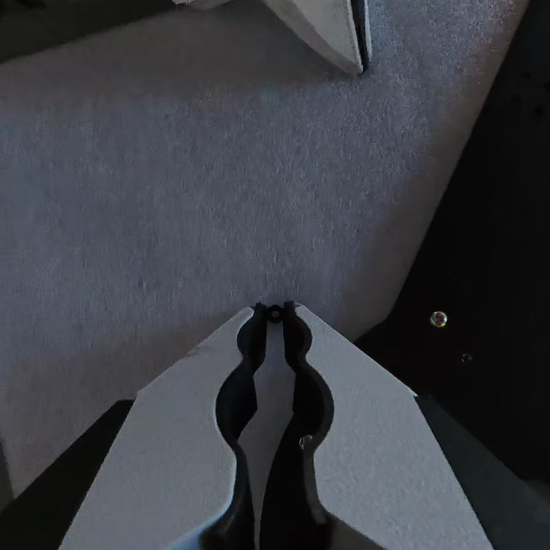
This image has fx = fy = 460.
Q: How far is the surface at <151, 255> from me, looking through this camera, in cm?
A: The estimated depth of the surface at <151, 255> from the camera is 16.1 cm.
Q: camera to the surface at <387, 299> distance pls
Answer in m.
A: The surface at <387, 299> lies at roughly 0.153 m from the camera.
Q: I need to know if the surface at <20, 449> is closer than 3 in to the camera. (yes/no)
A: no
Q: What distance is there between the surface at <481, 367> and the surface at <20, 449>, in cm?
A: Measured point to point, the surface at <481, 367> and the surface at <20, 449> are 15.2 cm apart.
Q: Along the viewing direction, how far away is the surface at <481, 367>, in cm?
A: From where the picture was taken, the surface at <481, 367> is about 13.9 cm away.
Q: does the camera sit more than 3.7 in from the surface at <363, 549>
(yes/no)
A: no
